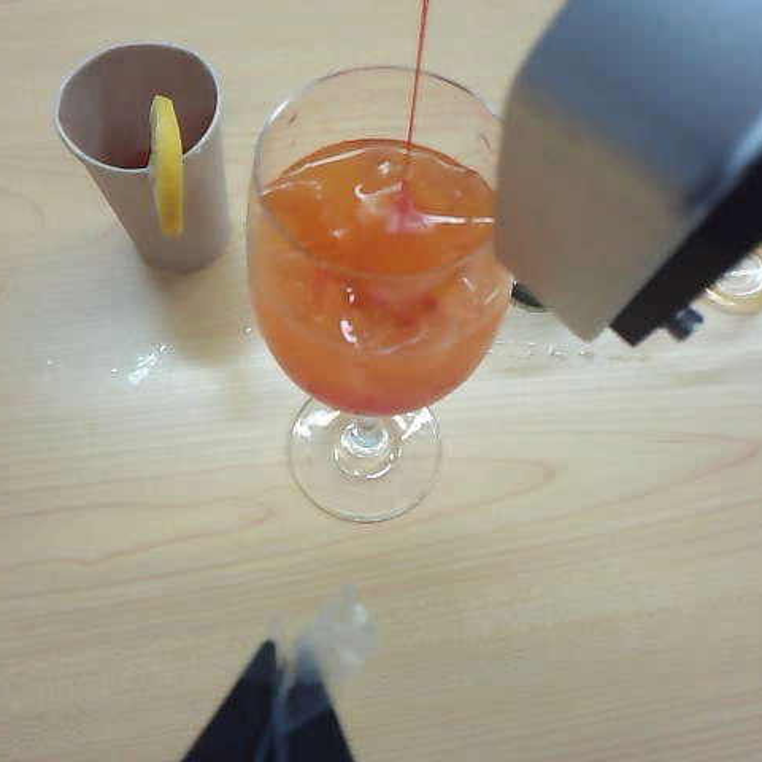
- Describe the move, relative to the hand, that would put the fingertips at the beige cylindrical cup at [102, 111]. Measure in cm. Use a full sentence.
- In the tool frame, the beige cylindrical cup is offset from the fingertips by 11.3 centimeters left, 2.5 centimeters up and 29.7 centimeters forward.
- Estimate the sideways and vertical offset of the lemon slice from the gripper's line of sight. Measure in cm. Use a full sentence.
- To aim the arm at the lemon slice, jog it 6.4 centimeters left and 2.9 centimeters up.
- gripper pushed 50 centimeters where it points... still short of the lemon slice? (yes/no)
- no
